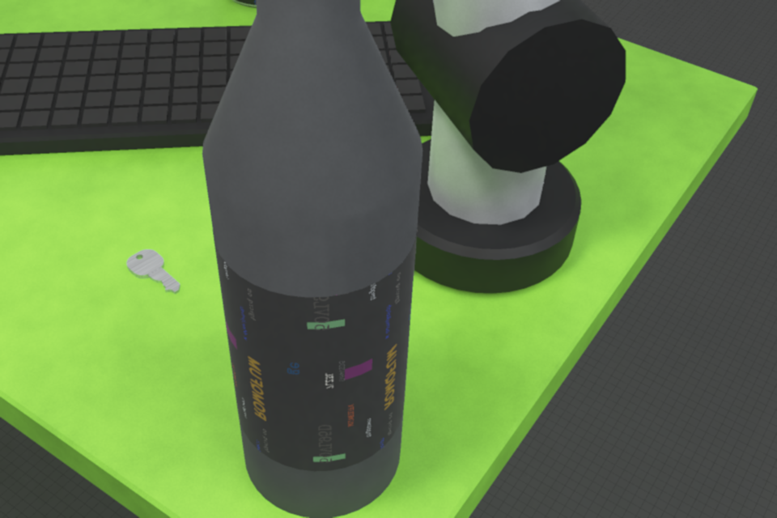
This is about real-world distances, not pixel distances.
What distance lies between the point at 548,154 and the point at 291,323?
0.655ft

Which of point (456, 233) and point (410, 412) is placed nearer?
point (410, 412)

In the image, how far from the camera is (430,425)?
46.6cm

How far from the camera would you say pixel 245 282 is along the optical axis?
32.8 centimetres

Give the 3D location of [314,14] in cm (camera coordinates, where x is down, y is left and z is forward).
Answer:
(-7.1, 2.1, 27.0)

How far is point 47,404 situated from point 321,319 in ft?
0.68

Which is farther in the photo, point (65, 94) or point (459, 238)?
point (65, 94)

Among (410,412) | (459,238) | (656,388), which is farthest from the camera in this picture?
(656,388)

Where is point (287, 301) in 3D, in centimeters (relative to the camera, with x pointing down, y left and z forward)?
(1.5, 3.5, 32.4)

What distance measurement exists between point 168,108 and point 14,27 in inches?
7.19

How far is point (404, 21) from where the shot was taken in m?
0.48

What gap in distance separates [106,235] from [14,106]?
0.13m

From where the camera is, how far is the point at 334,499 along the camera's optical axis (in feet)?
1.37

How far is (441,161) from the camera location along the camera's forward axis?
0.51m

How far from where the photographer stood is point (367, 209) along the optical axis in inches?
11.82

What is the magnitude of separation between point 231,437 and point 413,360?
0.10 metres

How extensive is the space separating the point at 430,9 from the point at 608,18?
2123 mm

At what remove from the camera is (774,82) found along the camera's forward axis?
2260 millimetres

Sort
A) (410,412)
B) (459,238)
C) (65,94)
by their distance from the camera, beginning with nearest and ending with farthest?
(410,412), (459,238), (65,94)

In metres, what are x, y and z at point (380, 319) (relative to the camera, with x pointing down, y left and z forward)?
(0.022, 0.003, 0.344)

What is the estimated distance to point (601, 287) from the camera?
537mm

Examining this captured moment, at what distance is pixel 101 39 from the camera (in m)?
0.67

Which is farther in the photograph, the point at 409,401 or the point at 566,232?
the point at 566,232
